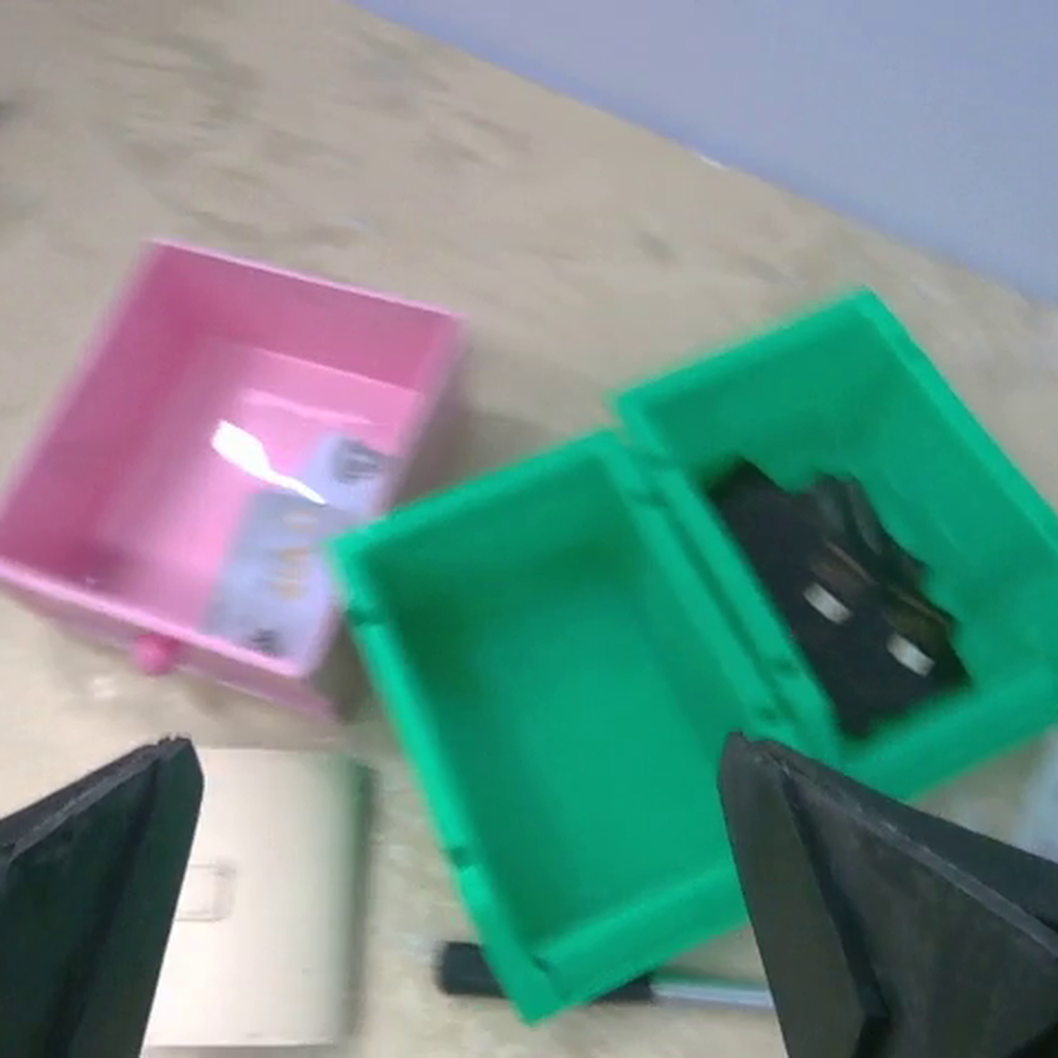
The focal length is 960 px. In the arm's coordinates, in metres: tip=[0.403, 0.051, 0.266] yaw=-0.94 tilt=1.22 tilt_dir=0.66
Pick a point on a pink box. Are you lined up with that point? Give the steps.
Pink box: at (232, 439)
Where the gripper would land if lowered vertically: (498, 912)
Offset right in the image ≈ -0.126 m
Offset up in the image ≈ 0.223 m
Image right, in the arm's axes = (cos(yaw), sin(yaw)) = (cos(-0.94), sin(-0.94)) = (0.590, -0.808)
Image up, in the arm's axes = (-sin(yaw), cos(yaw)) = (0.808, 0.590)
Move = offset right × image right + offset up × image up = -0.126 × (0.590, -0.808) + 0.223 × (0.808, 0.590) = (0.106, 0.233) m
Target = tip + move = (0.403, 0.051) + (0.106, 0.233) = (0.509, 0.284) m
Distance to move = √(0.106² + 0.233²) = 0.256 m
Lined up (within 0.02 m)? 0.256 ≥ 0.02, so no
